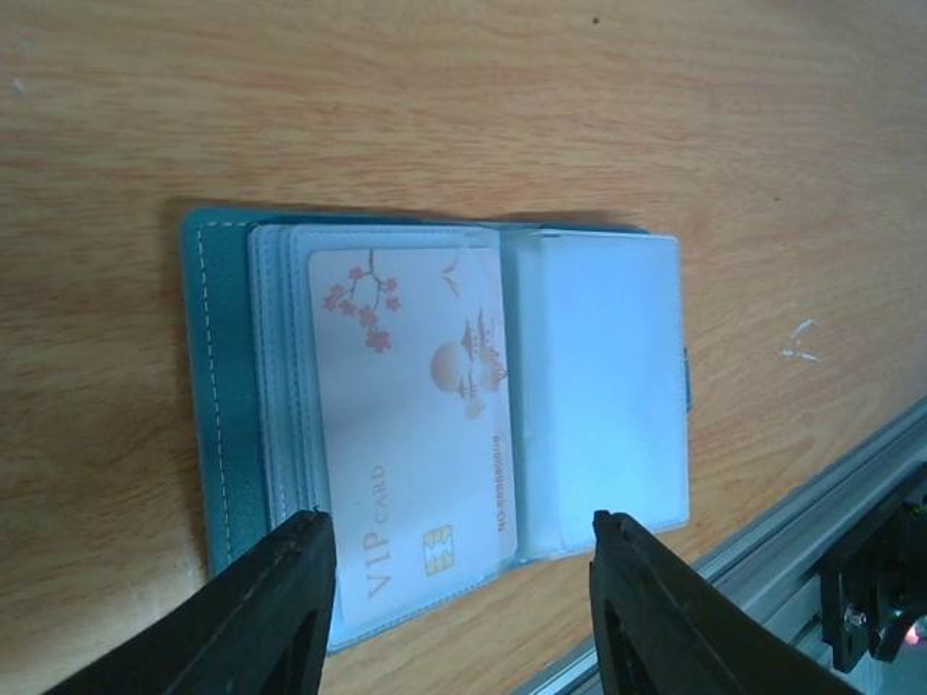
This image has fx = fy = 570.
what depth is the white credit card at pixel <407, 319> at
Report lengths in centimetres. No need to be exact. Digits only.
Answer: 13
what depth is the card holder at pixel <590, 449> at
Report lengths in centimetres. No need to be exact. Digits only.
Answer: 17
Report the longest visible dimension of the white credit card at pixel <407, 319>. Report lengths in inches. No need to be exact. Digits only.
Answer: 3
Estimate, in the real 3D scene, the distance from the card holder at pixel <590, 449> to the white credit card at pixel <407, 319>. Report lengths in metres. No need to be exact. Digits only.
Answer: 0.07
